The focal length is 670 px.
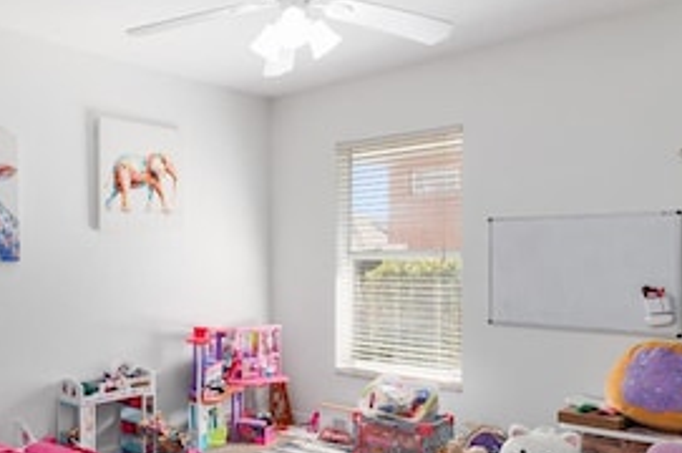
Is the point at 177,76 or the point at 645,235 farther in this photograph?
the point at 177,76

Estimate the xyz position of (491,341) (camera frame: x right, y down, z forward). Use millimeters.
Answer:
(790, 641, 3894)

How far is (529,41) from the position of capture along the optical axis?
3.83 metres

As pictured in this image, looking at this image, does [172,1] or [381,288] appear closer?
[172,1]

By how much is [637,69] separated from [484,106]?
0.74m

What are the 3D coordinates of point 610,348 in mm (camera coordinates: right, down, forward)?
(1277, 612, 3577)

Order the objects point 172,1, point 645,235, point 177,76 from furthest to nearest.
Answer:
point 177,76 → point 645,235 → point 172,1

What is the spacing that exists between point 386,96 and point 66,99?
1936 mm

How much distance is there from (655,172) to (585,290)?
64 centimetres

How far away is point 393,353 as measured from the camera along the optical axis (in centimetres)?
436

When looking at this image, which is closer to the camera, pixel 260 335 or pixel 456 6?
pixel 456 6

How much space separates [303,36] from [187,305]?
7.16 ft

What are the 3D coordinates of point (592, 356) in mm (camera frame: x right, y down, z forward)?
(1209, 658, 3612)

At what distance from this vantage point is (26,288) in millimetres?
3216

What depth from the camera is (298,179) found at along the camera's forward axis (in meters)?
4.70

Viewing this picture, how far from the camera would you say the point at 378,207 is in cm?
442

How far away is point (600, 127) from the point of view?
3637 millimetres

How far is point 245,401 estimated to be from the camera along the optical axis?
4462mm

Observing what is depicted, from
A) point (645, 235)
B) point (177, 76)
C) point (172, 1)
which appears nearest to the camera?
point (172, 1)

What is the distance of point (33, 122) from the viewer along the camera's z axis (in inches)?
130

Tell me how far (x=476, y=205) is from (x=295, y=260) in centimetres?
133

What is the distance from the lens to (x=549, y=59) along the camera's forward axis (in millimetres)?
3767

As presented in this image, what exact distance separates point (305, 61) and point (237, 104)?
28.4 inches
